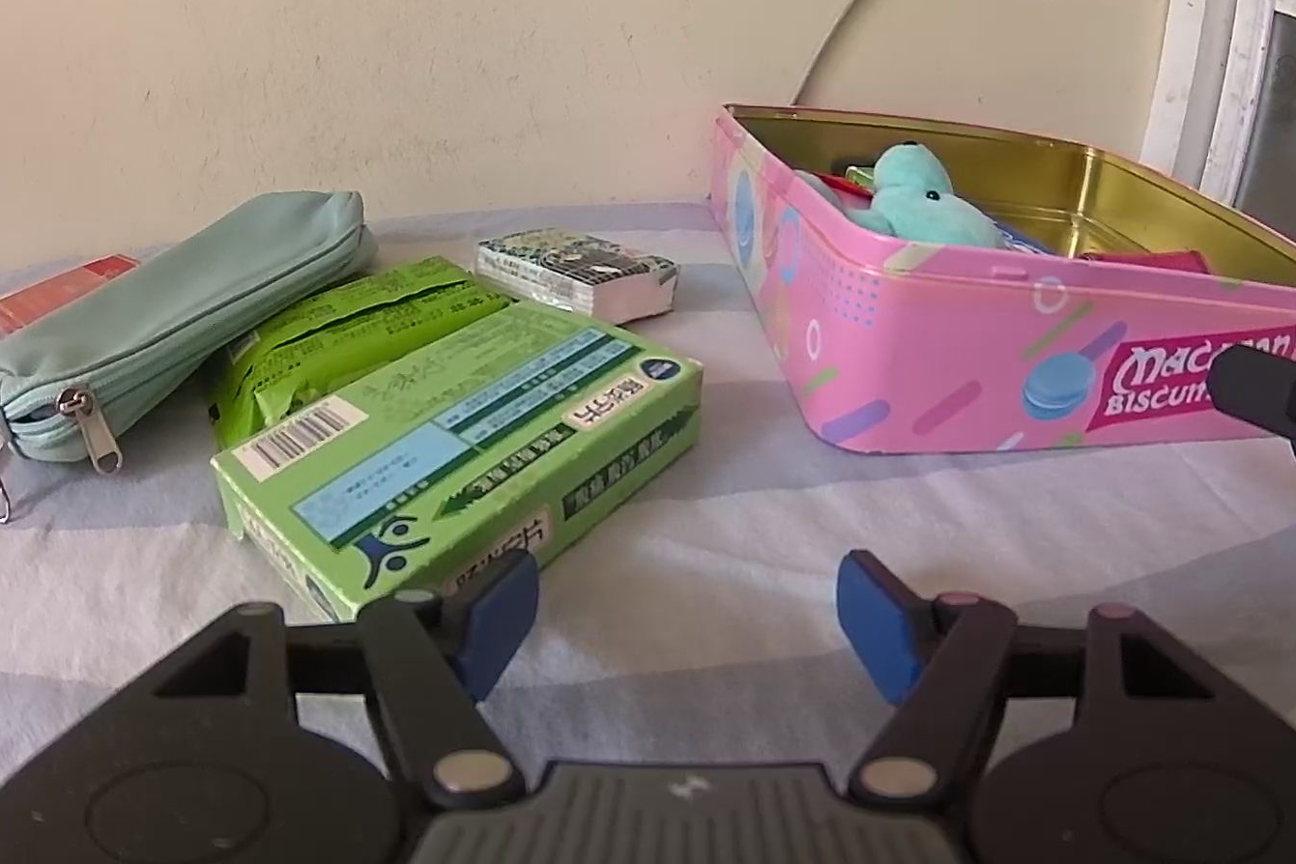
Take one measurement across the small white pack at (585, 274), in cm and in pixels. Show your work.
Physical size: about 8.9 cm
Opposite edges: (481, 243), (673, 300)
Size in pixels = sqrt((673 - 481)^2 + (300 - 243)^2) = 200 px
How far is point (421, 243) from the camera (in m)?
0.39
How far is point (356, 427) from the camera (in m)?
0.18
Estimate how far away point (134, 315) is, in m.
0.23
